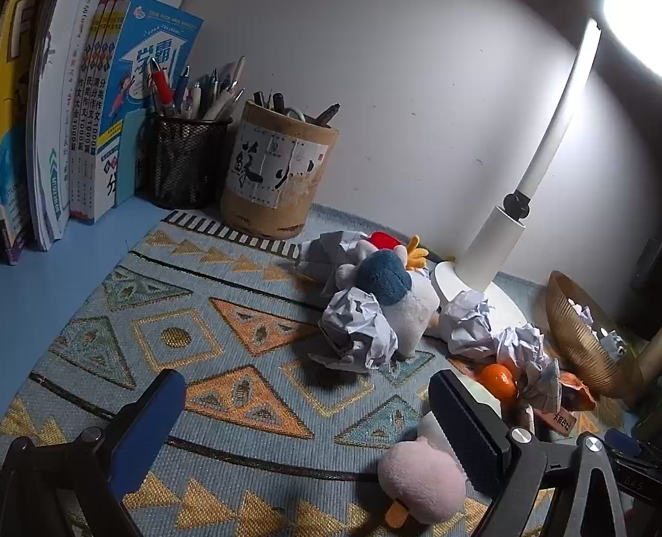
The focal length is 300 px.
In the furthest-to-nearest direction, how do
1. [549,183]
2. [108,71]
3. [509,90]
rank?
[549,183] > [509,90] > [108,71]

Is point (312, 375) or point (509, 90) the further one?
point (509, 90)

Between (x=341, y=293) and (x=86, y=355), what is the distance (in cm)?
16.9

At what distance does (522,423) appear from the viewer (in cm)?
17.6

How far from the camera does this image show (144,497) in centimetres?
8.2

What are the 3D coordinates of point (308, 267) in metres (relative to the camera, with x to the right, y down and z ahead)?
(-0.019, -0.001, 0.251)

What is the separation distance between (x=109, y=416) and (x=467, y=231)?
1.425ft

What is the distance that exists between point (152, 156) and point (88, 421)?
0.879 ft

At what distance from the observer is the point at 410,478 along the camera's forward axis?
114 millimetres

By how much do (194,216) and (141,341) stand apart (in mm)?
164

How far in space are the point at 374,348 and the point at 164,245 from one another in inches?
7.53

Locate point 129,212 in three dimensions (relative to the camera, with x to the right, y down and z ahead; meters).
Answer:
(-0.201, -0.061, 0.247)

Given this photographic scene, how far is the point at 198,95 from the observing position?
267 mm

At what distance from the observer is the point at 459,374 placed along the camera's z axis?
0.23 metres

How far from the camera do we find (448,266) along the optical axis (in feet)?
1.19

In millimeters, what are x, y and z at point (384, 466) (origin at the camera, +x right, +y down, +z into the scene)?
(29, 99, 124)

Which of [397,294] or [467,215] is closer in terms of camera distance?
[397,294]

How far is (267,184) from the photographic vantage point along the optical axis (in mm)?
258

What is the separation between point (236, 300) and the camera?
0.21 m

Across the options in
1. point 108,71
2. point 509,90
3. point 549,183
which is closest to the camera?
point 108,71

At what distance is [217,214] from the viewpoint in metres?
0.30

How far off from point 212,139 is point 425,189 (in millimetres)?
259

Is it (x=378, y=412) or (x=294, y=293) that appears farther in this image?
(x=294, y=293)
